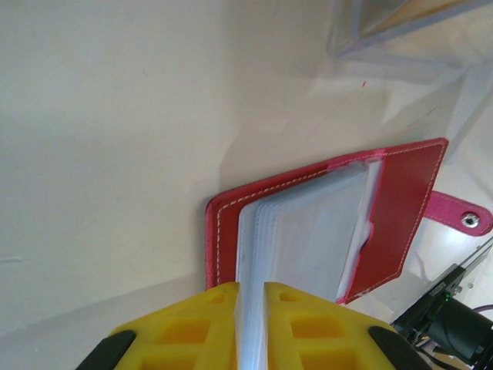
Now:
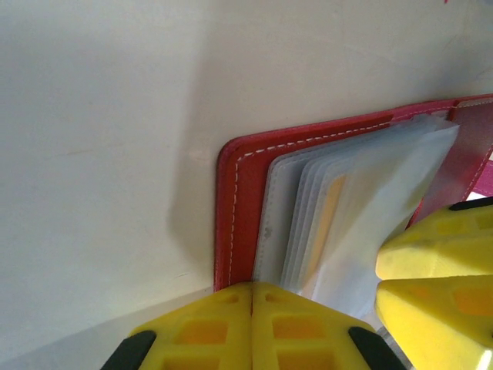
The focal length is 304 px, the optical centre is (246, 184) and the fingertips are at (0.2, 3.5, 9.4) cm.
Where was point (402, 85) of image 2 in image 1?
[339, 141]
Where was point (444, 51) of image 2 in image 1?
[371, 114]
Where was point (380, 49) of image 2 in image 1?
[317, 120]
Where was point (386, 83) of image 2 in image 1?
[325, 141]
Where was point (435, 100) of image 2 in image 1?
[365, 150]
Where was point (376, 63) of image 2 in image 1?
[315, 129]
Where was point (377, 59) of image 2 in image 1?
[316, 126]
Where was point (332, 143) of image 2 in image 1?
[283, 191]
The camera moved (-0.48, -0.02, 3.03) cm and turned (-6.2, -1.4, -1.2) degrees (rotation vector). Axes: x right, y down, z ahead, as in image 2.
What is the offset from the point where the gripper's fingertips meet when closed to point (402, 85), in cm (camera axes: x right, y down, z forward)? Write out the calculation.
In image 1: (339, 141)
Lens distortion: small
Corrected for the turn = (339, 141) rotated by (6.2, 1.4, 1.2) degrees = (351, 108)
Disparity in x = 351 − 402 = -51 px
Pixels from centre = 351 − 246 = 105 px
Depth = (focal length × move right − pixels from centre × move ahead) / disparity = (304 × (-0.48) − 105 × 3.03) / (-51) = (-145.92 − 318.15) / (-51) = -464.07 / (-51) = 9.1 cm
Right of the camera = (x − centre x) × depth / focal length = (402 − 246) × 9.1 / 304 = 4.7 cm
Down from the camera = (y − centre y) × depth / focal length = (85 − 184) × 9.1 / 304 = -3.0 cm
From the fingertips = (right, down, depth) − fingertips = (4.7, -3.0, 9.1) − (0.2, 3.5, 9.4) = (4.5, -6.5, -0.3) cm
Between the fingers? no
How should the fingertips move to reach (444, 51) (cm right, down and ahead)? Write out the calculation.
In image 1: (371, 114)
Lens distortion: small
Corrected for the turn = (371, 114) rotated by (6.2, 1.4, 1.2) degrees = (386, 80)
Disparity in x = 386 − 444 = -58 px
Pixels from centre = 386 − 246 = 140 px
Depth = (focal length × move right − pixels from centre × move ahead) / disparity = (304 × (-0.48) − 140 × 3.03) / (-58) = (-145.92 − 424.2) / (-58) = -570.12 / (-58) = 9.8 cm
Right of the camera = (x − centre x) × depth / focal length = (444 − 246) × 9.8 / 304 = 6.4 cm
Down from the camera = (y − centre y) × depth / focal length = (51 − 184) × 9.8 / 304 = -4.3 cm
From the fingertips = (right, down, depth) − fingertips = (6.4, -4.3, 9.8) − (0.2, 3.5, 9.4) = (6.2, -7.8, 0.4) cm
Between the fingers? no
